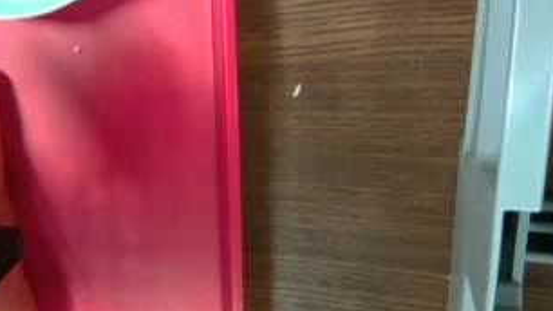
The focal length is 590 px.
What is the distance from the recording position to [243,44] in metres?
0.246

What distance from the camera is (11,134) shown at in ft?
0.942

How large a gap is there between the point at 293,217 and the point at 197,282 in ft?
0.189

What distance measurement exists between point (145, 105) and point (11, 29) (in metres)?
0.080

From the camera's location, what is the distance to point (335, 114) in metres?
0.240

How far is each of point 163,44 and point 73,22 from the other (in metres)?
0.048

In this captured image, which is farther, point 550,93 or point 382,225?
point 382,225

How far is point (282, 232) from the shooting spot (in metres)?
0.254

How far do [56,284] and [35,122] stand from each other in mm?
85

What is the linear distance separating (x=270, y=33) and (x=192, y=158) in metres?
0.064

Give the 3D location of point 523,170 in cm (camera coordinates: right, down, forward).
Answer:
(5.2, 0.3, 12.7)

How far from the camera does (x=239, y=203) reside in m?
0.243

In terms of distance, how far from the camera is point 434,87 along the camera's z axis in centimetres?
22.7

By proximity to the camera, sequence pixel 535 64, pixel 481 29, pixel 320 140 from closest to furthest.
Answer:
pixel 535 64 < pixel 481 29 < pixel 320 140

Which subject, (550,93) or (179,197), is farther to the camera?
(179,197)

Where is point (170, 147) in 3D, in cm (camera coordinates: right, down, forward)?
(-4.8, -0.3, 26.2)

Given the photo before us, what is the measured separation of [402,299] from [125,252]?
130mm

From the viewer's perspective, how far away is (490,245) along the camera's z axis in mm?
134

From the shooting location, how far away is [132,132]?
266mm

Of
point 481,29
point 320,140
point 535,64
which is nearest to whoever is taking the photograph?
point 535,64

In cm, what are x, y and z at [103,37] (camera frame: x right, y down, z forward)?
(-7.8, -5.3, 26.3)

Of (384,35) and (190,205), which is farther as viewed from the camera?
(190,205)

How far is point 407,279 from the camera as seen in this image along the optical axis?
0.242 m
